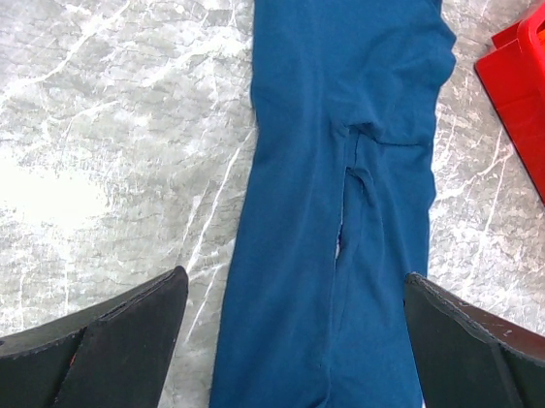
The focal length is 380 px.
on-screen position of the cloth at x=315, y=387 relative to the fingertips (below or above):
below
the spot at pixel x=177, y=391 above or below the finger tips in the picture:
below
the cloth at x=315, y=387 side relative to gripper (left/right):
right
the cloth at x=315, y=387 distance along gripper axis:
18 millimetres
